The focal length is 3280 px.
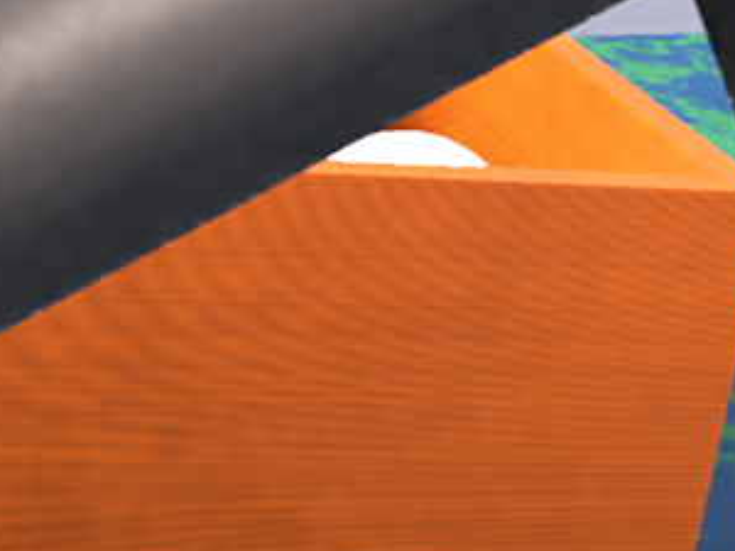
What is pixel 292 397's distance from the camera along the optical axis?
0.830 m

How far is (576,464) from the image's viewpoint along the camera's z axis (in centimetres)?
87.0

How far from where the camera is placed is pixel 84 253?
585 mm

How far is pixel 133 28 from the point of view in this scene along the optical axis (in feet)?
1.866

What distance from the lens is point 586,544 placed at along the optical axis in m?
0.881

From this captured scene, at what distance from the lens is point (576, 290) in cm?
84.9

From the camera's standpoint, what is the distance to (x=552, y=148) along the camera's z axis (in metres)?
0.957

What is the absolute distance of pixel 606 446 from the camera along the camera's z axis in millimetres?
871

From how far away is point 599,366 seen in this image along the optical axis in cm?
86.1
